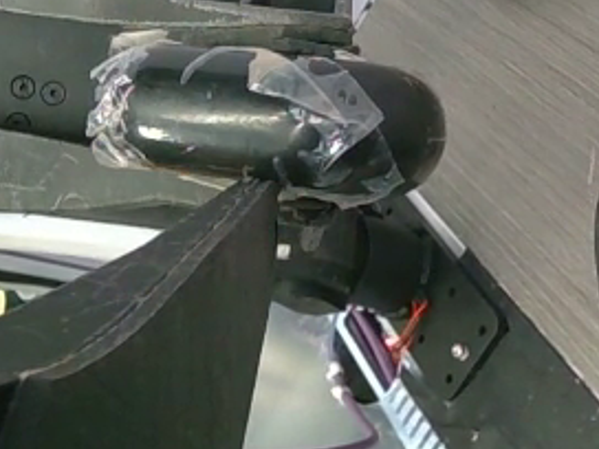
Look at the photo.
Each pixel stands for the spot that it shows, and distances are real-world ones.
Euclidean distance the spot at pixel 542,183 to the spot at pixel 368,364 = 0.193 m
camera range to the spot at pixel 368,364 = 0.648 m
range offset the spot at pixel 390,430 behind the spot at pixel 567,388 = 0.116 m
depth reading for the spot at pixel 569,135 = 0.537 m
distance from camera to the spot at pixel 567,80 = 0.548 m
lens-to-spot at pixel 542,183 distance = 0.548 m
measured depth of the spot at pixel 558,337 = 0.510 m
Euclidean distance the spot at pixel 558,337 to the spot at pixel 569,135 = 0.129 m
